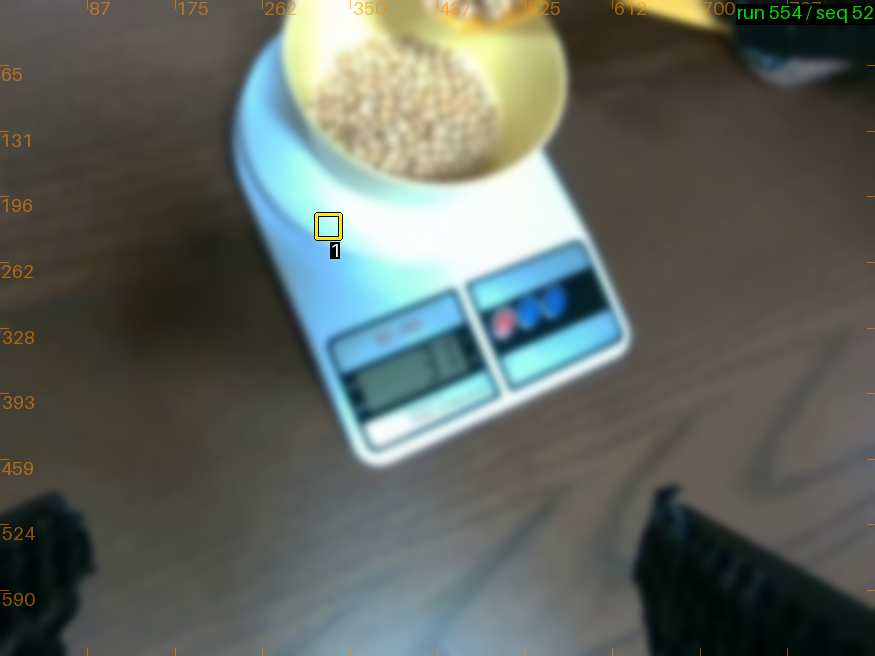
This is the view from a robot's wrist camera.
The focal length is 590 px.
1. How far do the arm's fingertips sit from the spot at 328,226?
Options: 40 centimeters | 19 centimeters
19 centimeters
